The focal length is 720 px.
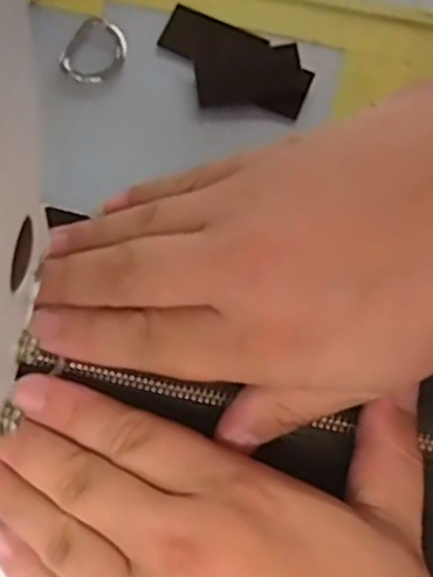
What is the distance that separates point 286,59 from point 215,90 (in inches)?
1.22

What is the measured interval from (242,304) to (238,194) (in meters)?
0.04

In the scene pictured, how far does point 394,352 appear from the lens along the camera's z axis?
0.21 metres

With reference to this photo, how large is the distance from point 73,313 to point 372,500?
0.12 m

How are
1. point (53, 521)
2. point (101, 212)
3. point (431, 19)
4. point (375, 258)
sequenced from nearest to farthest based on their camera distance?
point (375, 258) < point (53, 521) < point (101, 212) < point (431, 19)

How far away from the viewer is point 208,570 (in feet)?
0.66

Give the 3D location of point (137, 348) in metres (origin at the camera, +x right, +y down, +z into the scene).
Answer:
(-0.026, 0.020, 0.233)

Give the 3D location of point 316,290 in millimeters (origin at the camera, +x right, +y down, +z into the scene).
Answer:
(28, 1, 207)

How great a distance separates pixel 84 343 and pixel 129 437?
36 millimetres

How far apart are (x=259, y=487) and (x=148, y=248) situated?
0.272ft

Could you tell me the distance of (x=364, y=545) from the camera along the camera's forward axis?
0.21m

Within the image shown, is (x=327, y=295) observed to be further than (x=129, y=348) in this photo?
No

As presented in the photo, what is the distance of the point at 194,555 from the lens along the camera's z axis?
203mm

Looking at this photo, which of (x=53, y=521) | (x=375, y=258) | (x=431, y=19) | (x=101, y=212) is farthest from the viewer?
(x=431, y=19)

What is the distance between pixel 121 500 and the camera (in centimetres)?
22.2

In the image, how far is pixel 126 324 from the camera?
235mm

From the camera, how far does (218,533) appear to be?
0.21m

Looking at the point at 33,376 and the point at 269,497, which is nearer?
the point at 269,497

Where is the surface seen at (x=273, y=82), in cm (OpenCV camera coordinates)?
(2.2, -8.2, 29.5)

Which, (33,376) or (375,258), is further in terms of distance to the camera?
(33,376)

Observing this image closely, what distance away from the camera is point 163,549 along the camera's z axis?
0.679ft

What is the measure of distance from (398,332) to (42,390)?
4.62 inches

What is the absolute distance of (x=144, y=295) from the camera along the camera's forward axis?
0.757 feet
